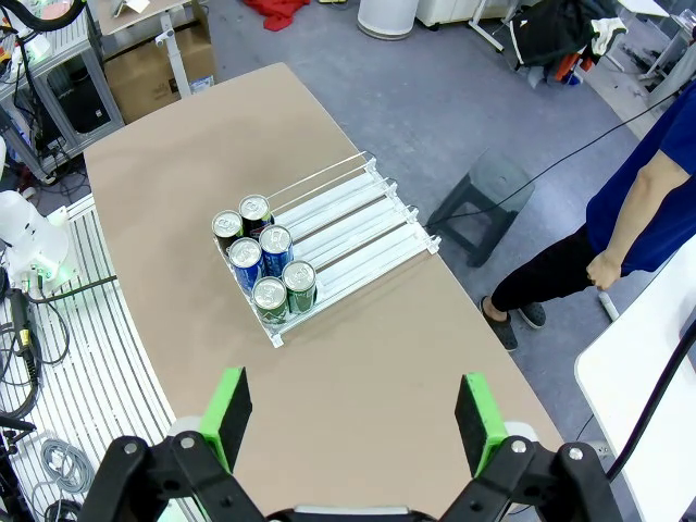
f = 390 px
The grey stool has a depth from the camera of 148.0 centimeters.
The rack near (x=353, y=231) has a depth from the camera of 78.3 centimeters.
The green can near (x=298, y=272) has a depth from the camera of 59.2 centimeters.
The blue can near (x=274, y=239) has a depth from the camera of 60.9 centimeters.
The real-world width of the green can near (x=298, y=272) is close to 4.4 centimeters.
